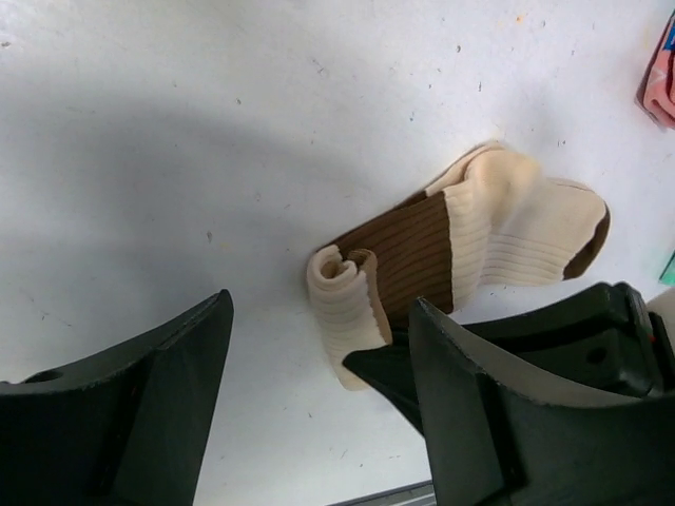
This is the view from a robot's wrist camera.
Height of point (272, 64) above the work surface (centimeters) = 0
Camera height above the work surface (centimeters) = 15
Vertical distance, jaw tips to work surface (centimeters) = 4
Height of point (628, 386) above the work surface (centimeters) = 12
